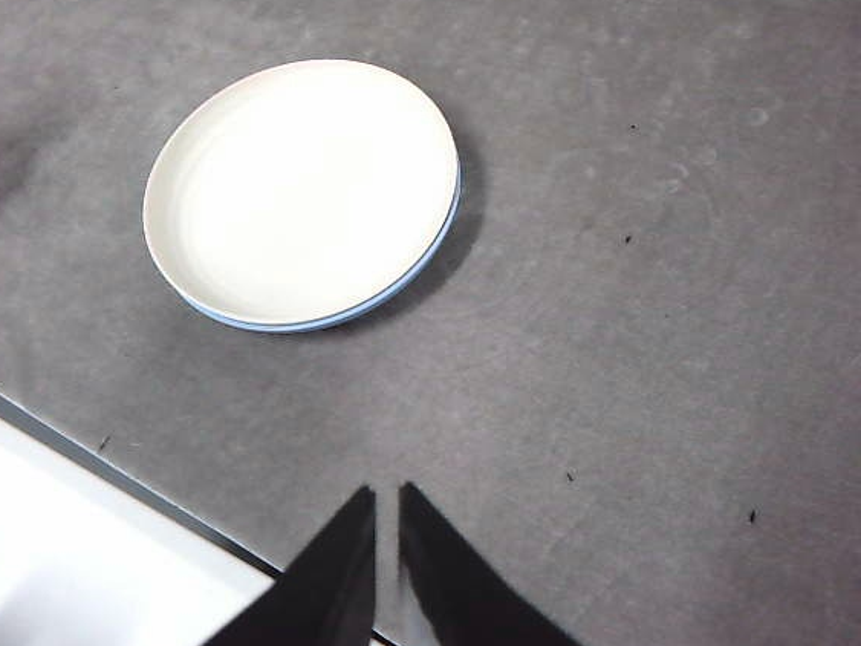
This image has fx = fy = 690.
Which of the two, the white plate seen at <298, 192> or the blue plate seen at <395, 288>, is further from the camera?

the white plate

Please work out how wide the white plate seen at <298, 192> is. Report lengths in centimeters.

20.2 centimetres

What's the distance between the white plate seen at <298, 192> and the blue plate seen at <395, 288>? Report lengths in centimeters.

11.5 centimetres

